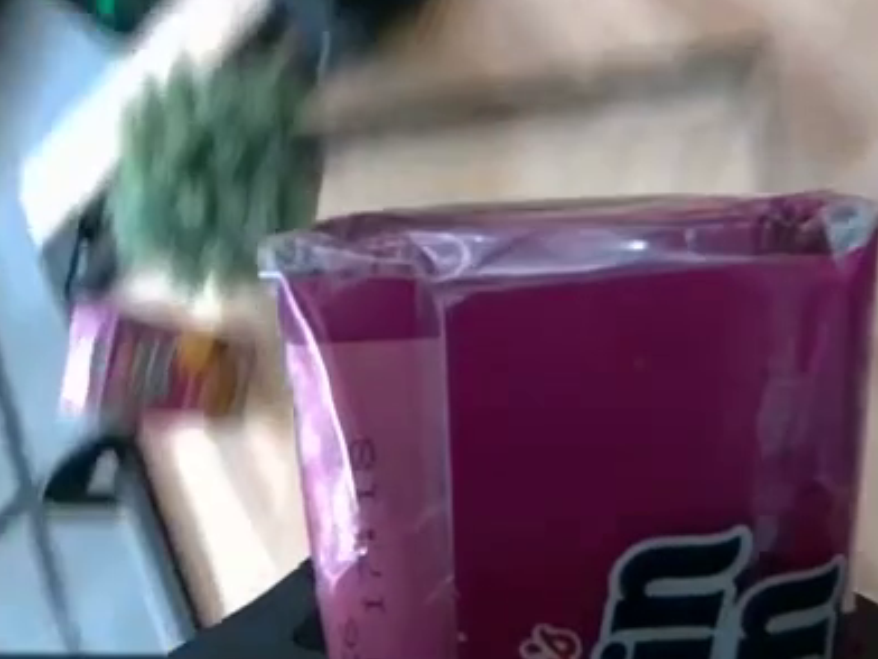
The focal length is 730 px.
Prompt: Say how the jaws should travel, in their own frame, to arrive at the magenta raisin bran box at column 617, row 471. Use meters. Just the number. Count left and down and forward as positive.
Response: (0.000, -0.031, -0.048)

